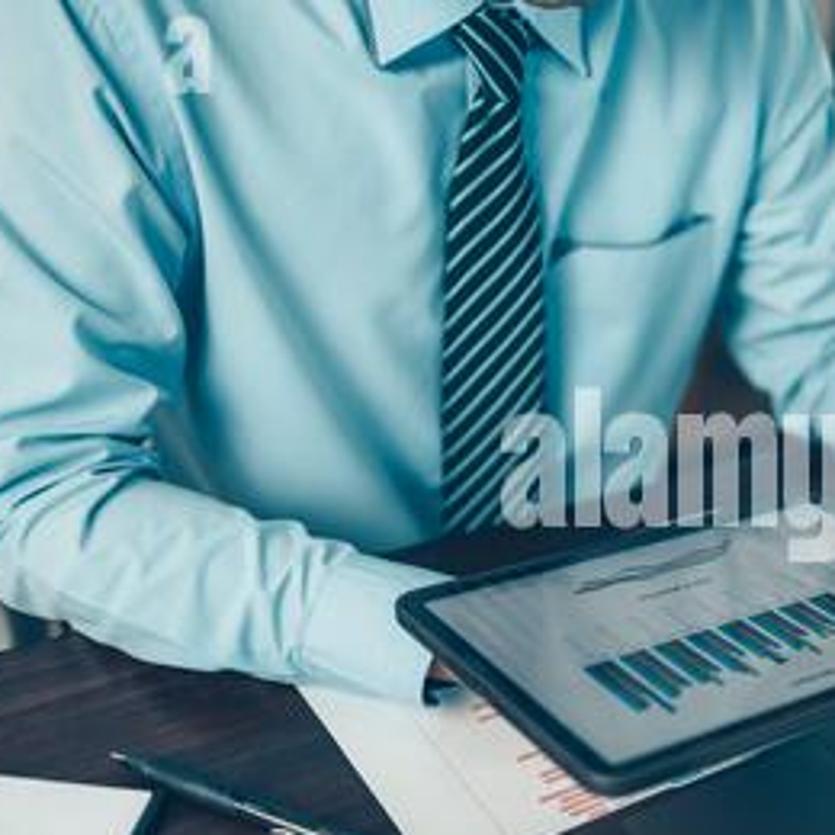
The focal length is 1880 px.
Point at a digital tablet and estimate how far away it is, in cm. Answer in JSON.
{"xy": [708, 640], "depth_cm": 70.7}
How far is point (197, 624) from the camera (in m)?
0.77
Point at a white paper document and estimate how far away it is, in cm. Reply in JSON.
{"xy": [457, 778], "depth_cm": 72.5}
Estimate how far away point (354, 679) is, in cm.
76.0
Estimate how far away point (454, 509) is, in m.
1.00
